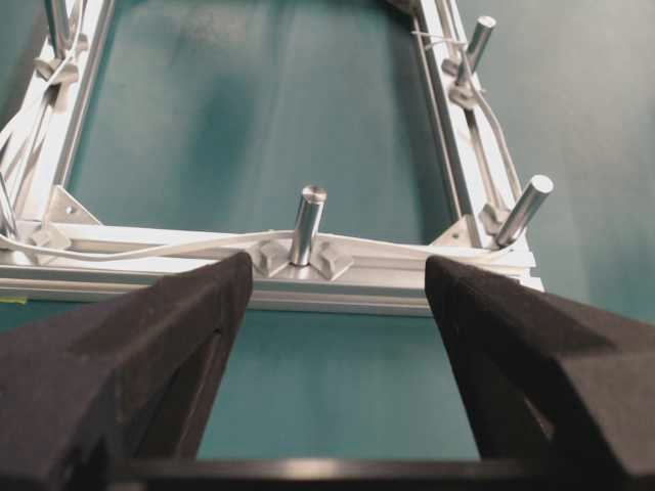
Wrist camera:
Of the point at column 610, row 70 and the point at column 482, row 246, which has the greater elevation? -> the point at column 482, row 246
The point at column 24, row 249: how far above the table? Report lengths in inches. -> around 1.3in
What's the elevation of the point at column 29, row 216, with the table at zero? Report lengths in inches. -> around 1.0in
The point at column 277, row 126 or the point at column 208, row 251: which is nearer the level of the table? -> the point at column 277, row 126
